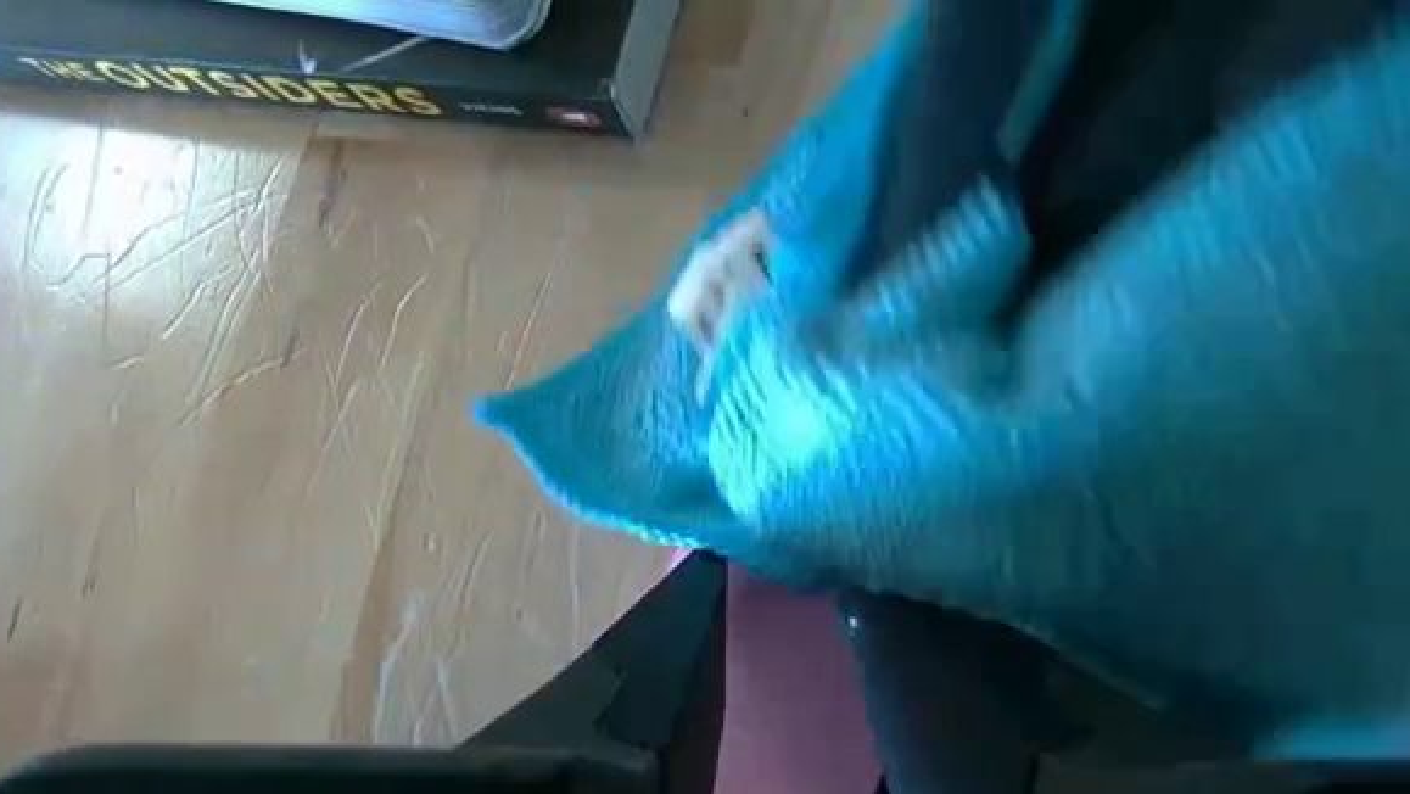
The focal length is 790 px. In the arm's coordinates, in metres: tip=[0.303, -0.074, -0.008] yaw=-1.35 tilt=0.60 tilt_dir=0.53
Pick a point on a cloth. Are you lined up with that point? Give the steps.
Cloth: at (1133, 449)
Going straight down, the gripper lands at: (787, 582)
Offset right in the image ≈ 0.037 m
Offset up in the image ≈ 0.010 m
Image right, in the arm's axes = (cos(yaw), sin(yaw)) = (cos(-1.35), sin(-1.35)) = (0.219, -0.976)
Image up, in the arm's axes = (-sin(yaw), cos(yaw)) = (0.976, 0.219)
Move = offset right * image right + offset up * image up = 0.037 * (0.219, -0.976) + 0.010 * (0.976, 0.219) = (0.018, -0.034) m
Goal = tip + move = (0.303, -0.074) + (0.018, -0.034) = (0.321, -0.108) m
Distance to move = sqrt(0.018^2 + (-0.034)^2) = 0.038 m
Lined up (within 0.02 m)? 0.038 >= 0.02, so no
